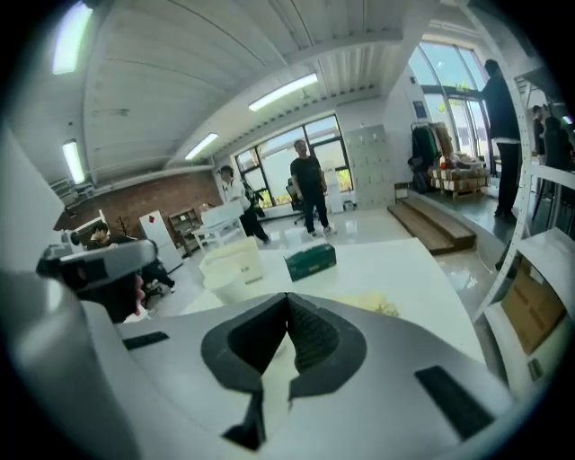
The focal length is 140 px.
### Estimate depth: the point at column 380, row 137.
7.1 ft

### Next, the distance between the point at column 229, row 180 and the point at column 243, row 212.
2.0 ft

### Check if the point at column 295, row 153 is closer to camera than the point at column 297, row 316. Return a boolean.
false

### Calculate the distance from the point at column 295, row 153 to the point at column 264, row 239.
8.8 ft

### Of the point at column 243, row 212 and the point at column 264, row 239, which sits deeper in the scene?
the point at column 264, row 239

